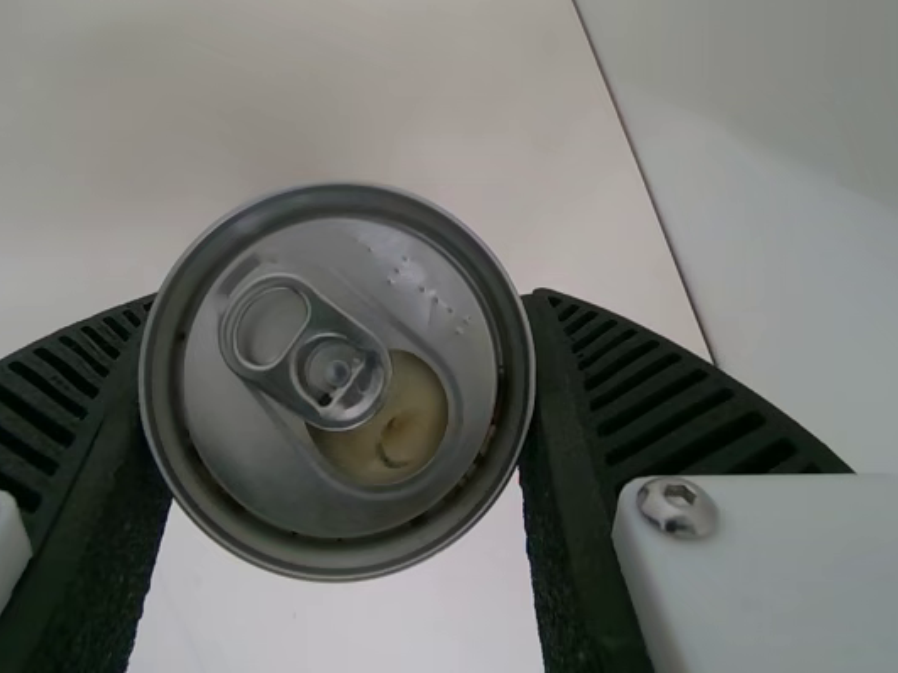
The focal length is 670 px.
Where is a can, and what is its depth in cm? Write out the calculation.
Pixel: (339, 369)
Endpoints: (139, 382), (533, 382)
Apparent size = 533 - 139 = 394 px
True size ≈ 5.4 cm
Distance = focal length · true size / apparent size = 670 · 5.4 / 394 = 9.2 cm
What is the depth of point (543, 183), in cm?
24.5
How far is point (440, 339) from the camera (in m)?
0.095
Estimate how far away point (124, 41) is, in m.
0.242
